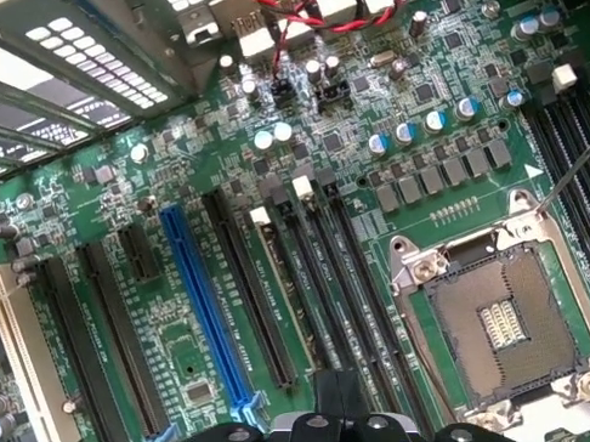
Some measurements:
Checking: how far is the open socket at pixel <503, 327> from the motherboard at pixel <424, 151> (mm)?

approximately 84 millimetres

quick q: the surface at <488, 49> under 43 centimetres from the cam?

yes

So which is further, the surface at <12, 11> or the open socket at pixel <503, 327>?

the open socket at pixel <503, 327>

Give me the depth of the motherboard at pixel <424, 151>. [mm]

approximately 210 millimetres

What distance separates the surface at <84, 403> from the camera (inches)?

approximately 8.3 inches

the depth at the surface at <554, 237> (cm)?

approximately 20.4 centimetres

